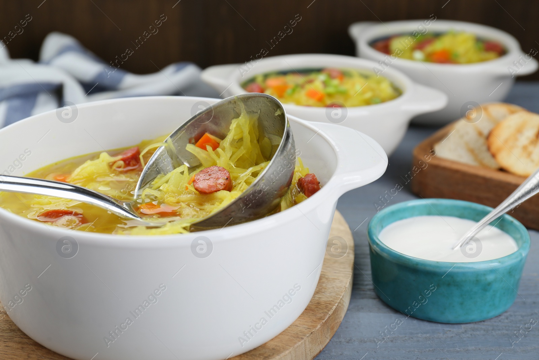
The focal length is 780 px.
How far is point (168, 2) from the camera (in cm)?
82.8
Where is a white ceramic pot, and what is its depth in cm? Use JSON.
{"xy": [357, 116], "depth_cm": 58.6}
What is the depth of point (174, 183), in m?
0.462
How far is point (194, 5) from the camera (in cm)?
84.6
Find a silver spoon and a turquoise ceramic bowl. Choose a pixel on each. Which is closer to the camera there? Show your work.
Silver spoon: pixel (220, 128), depth ≈ 48.4 cm
Turquoise ceramic bowl: pixel (446, 278), depth ≈ 43.8 cm
Compare the depths: 43.8 < 48.4
Answer: turquoise ceramic bowl
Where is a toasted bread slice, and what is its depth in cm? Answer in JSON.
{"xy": [475, 136], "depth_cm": 60.9}
